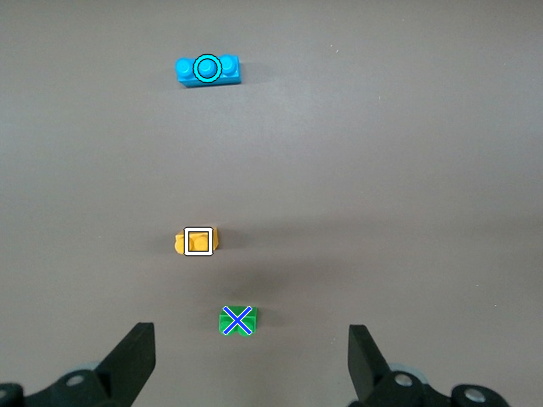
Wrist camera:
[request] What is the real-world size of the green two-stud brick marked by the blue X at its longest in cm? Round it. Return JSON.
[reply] {"value_cm": 6}
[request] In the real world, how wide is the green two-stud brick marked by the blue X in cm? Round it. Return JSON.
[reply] {"value_cm": 5}
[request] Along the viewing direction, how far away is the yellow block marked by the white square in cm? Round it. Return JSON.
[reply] {"value_cm": 53}
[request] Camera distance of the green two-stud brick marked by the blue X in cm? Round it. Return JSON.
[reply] {"value_cm": 56}
